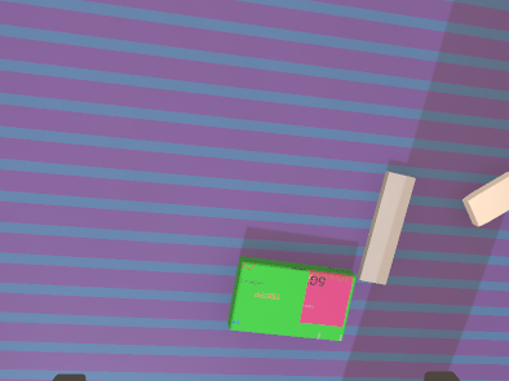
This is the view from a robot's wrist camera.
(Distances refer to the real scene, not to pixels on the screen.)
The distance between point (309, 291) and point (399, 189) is 7 centimetres.
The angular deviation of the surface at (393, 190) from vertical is 90°.
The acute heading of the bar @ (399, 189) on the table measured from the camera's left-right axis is 76°.
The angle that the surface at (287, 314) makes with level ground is 0°.
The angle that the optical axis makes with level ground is 75°.
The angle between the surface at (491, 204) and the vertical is 90°.
